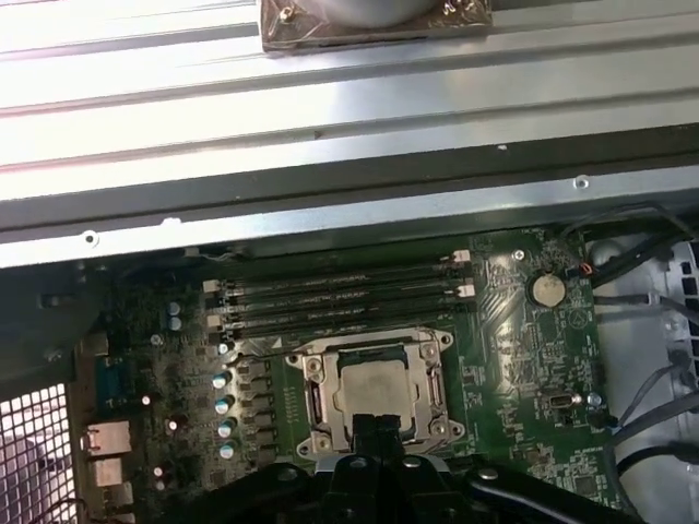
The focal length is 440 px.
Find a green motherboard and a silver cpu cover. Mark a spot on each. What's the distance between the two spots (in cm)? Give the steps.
Green motherboard: pixel (214, 338), depth: about 24.7 cm
Silver cpu cover: pixel (384, 371), depth: about 25.7 cm
Offset in the image plane: about 10.0 cm
Depth offset = 25.7 - 24.7 = 1.0 cm
Total distance = sqrt(offset in the image plane^2 + depth offset^2) = sqrt(10.0^2 + 1.0^2) = 10.0 cm
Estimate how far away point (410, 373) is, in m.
0.259
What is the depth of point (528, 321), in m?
0.268
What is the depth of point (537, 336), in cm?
26.8
